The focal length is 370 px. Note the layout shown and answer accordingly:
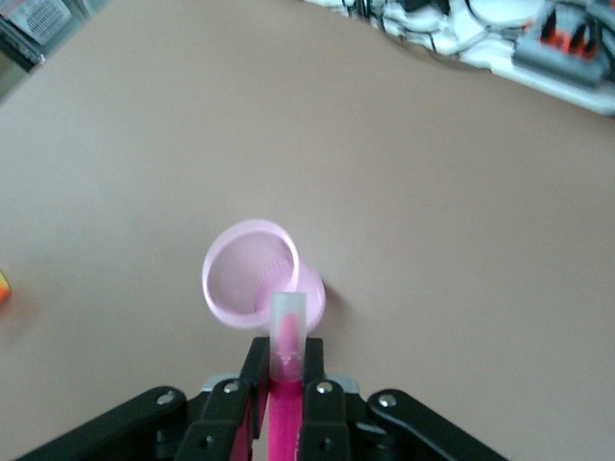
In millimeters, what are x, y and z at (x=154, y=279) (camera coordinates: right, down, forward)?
(-196, 56, 465)

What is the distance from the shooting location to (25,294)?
51.8 cm

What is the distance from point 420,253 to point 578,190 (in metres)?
0.161

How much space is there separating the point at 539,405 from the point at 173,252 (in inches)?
16.42

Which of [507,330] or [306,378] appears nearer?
[306,378]

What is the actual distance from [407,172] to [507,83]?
0.514 ft

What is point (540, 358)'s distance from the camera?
317mm

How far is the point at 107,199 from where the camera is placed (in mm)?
542

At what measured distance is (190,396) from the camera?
15.52 inches

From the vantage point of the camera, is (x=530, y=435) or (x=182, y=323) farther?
(x=182, y=323)

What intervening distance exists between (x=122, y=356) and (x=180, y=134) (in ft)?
1.029

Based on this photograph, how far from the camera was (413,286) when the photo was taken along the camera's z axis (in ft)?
1.215

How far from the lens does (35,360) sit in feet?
1.543

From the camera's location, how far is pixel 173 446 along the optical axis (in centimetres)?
10.7

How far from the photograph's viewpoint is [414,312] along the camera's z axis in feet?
1.184

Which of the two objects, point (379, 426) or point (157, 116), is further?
point (157, 116)

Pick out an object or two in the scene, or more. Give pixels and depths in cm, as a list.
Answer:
- pink marker (285,383): 14.8 cm

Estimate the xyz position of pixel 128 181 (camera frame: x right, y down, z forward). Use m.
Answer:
(-0.267, -0.077, 0.543)
